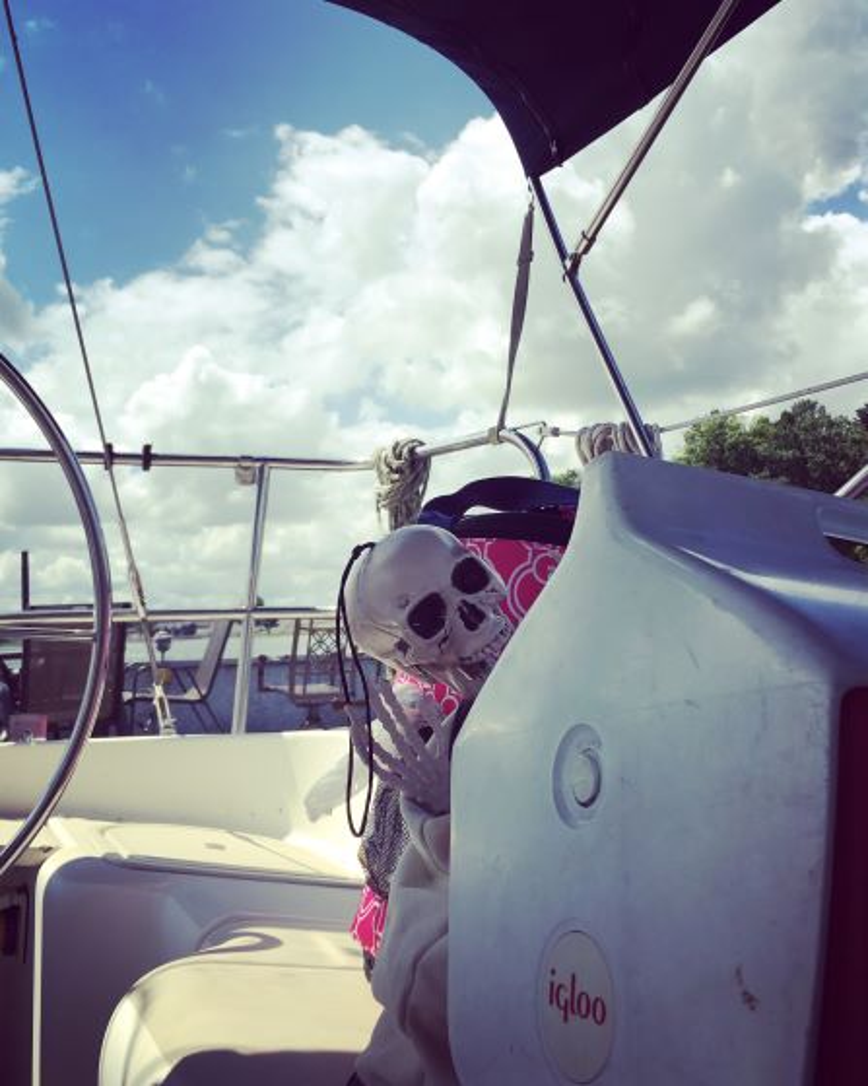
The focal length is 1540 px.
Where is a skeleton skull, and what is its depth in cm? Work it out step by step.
Location: (428, 609)
Opposite edges: (367, 554), (494, 663)
Size in pixels = √((494 - 367)² + (663 - 554)²) = 167 px
Actual size ≈ 19.1 cm
Distance = focal length · actual size / size in pixels = 1540 · 19.1 / 167 = 176.1 cm
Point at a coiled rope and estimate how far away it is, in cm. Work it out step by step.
Location: (400, 480)
Opposite edges: (393, 531), (404, 438)
Size in pixels = √((404 - 393)² + (531 - 438)²) = 94 px
Actual size ≈ 20.4 cm
Distance = focal length · actual size / size in pixels = 1540 · 20.4 / 94 = 334.2 cm
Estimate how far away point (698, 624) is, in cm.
118.8
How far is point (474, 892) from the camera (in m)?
1.314
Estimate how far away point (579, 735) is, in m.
1.242
